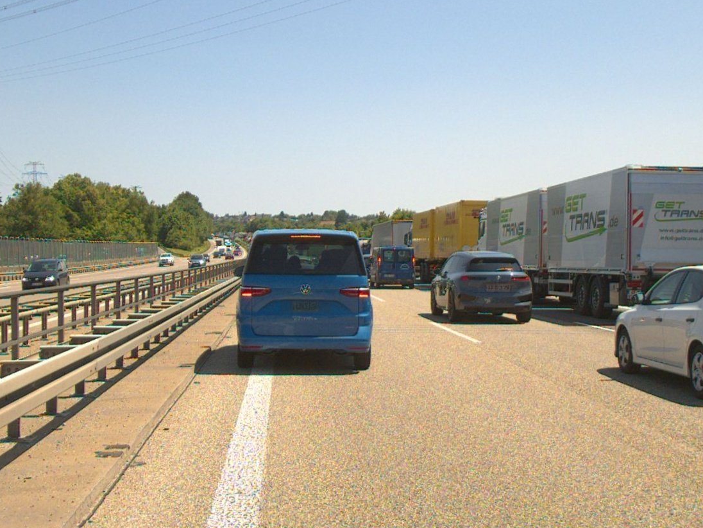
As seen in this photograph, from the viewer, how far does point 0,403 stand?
20.9ft

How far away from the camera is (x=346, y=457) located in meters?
8.11

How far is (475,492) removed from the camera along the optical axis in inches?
270

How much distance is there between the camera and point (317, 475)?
24.3 feet

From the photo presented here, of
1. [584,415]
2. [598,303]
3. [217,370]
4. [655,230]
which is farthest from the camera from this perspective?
[598,303]

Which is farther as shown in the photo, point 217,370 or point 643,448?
point 217,370

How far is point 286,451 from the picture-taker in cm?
834

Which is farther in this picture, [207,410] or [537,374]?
[537,374]

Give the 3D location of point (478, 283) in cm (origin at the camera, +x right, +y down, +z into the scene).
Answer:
(302, 44, 2487)

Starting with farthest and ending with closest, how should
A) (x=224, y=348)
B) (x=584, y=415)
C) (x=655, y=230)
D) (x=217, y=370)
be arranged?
(x=655, y=230)
(x=224, y=348)
(x=217, y=370)
(x=584, y=415)

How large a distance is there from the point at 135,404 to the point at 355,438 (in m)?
2.53

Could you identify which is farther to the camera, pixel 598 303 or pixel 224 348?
pixel 598 303

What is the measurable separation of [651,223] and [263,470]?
64.2ft

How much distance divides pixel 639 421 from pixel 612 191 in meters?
16.8

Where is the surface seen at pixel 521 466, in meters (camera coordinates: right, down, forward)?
(1.28, 1.46, 7.90)

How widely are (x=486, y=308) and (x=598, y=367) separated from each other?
9.92m

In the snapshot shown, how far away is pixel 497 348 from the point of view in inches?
712

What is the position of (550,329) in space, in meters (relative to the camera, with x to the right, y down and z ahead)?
(4.34, 1.36, 22.84)

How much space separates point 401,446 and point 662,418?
309 centimetres

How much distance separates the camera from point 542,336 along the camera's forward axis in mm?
20790

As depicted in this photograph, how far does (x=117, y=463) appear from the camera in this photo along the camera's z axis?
24.0ft

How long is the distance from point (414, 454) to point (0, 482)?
3222 mm

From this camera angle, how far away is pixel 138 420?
30.5 feet
